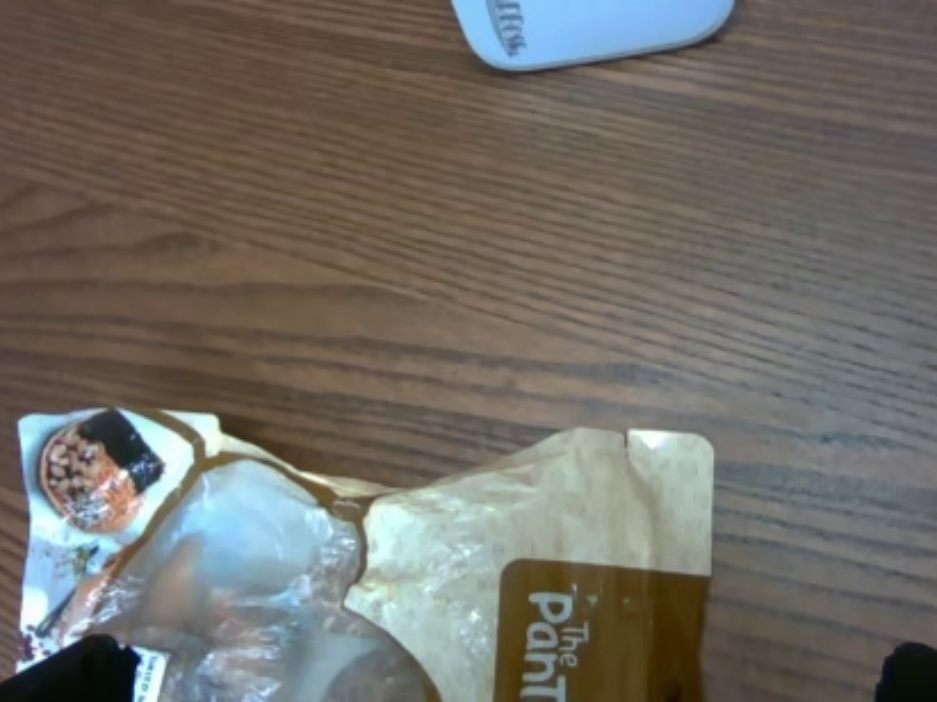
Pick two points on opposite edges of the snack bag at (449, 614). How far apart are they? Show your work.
Physical span ≈ 21.8 cm
Opposite edges: (23, 614), (701, 614)
Apparent span = 701 − 23 = 678 px
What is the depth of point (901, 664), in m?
0.090
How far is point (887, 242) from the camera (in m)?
0.230
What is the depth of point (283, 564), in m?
0.231
